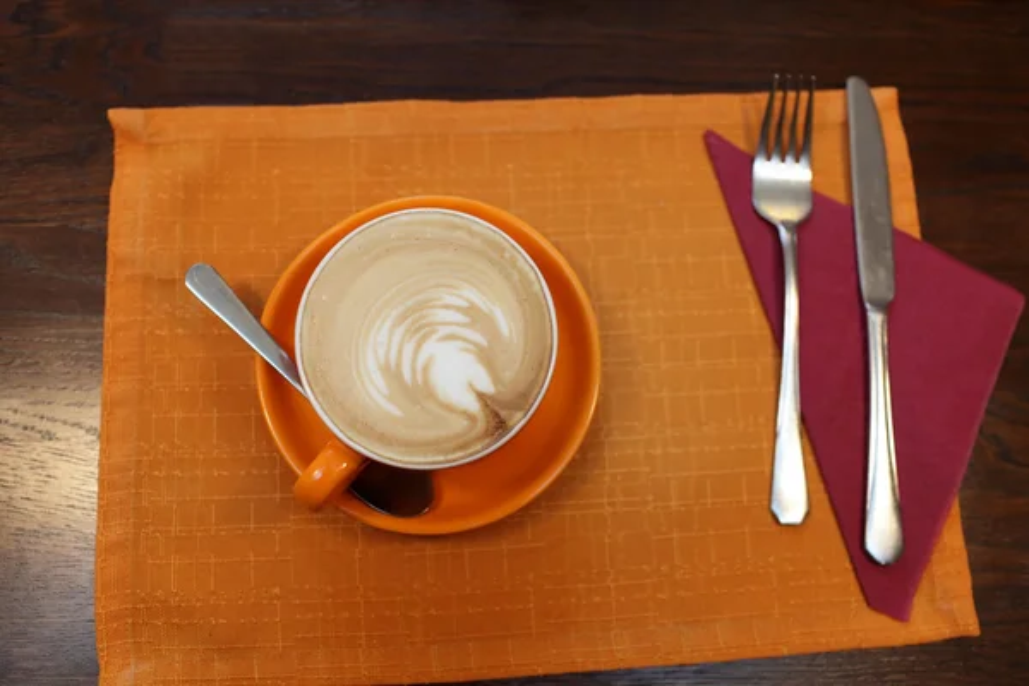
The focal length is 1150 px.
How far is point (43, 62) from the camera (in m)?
0.540
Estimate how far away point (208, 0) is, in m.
0.550
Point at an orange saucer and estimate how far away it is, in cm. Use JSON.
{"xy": [481, 475], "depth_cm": 47.4}
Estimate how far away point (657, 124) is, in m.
0.532
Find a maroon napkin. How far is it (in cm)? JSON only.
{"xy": [921, 366], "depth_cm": 50.2}
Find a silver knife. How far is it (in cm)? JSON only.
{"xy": [875, 316], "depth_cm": 50.4}
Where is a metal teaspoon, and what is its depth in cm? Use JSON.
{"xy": [247, 326], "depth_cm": 45.9}
